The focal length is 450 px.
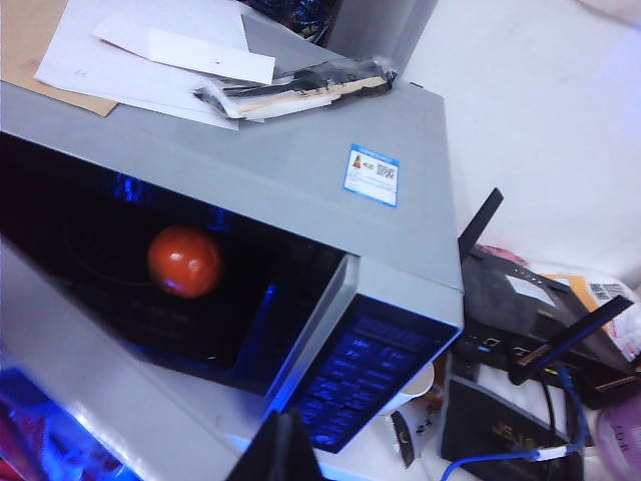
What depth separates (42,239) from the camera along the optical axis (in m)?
0.47

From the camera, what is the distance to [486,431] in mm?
506

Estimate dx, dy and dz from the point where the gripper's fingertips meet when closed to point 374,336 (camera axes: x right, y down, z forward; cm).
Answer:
(4.2, 3.0, 21.7)

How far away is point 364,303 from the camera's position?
290mm

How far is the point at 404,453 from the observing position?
0.49 m

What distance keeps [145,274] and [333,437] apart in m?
0.26

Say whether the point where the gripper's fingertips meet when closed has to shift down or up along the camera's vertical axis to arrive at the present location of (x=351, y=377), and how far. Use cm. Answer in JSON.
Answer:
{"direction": "down", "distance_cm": 7.0}

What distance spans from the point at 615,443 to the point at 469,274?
0.912 ft

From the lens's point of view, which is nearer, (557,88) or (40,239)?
(40,239)

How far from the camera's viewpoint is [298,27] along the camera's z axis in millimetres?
633

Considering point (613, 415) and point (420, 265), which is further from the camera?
point (613, 415)

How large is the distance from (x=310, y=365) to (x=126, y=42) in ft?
0.96

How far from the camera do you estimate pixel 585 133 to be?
64.5 cm

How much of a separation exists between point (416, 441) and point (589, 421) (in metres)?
0.27

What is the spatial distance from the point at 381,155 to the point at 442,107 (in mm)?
150

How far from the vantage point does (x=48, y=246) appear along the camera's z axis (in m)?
0.47

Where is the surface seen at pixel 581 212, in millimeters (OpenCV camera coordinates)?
(411, -42, 737)

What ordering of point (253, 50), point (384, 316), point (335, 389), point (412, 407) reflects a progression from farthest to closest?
1. point (412, 407)
2. point (253, 50)
3. point (335, 389)
4. point (384, 316)

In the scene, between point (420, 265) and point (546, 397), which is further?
point (546, 397)

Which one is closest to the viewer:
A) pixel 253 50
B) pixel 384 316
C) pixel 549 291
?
pixel 384 316

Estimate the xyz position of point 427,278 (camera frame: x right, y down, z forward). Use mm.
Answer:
(69, 27, 311)

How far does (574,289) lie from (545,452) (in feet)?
1.34

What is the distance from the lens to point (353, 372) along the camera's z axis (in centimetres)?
34.7

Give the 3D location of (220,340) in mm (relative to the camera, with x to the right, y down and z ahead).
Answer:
(-108, 104, 467)

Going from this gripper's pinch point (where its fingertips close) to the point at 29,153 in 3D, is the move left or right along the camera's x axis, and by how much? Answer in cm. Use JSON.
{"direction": "left", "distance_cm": 17.2}

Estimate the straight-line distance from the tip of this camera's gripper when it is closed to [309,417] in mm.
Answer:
333

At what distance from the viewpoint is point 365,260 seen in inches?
11.90
